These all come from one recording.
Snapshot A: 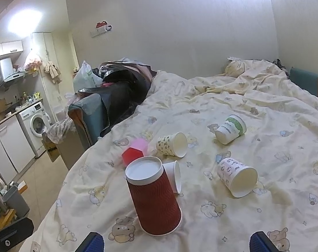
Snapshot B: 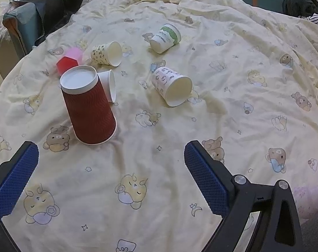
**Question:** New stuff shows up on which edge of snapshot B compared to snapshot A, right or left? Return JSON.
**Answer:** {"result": "right"}

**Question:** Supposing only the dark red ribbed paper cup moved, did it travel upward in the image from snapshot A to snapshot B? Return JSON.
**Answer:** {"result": "yes"}

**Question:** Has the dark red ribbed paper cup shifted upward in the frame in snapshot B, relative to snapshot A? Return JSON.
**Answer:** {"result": "yes"}

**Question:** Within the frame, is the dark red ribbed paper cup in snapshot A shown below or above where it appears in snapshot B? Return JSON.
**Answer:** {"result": "below"}

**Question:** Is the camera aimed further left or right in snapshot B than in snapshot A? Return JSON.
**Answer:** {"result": "right"}

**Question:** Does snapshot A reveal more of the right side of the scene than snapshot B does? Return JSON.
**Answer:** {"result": "no"}

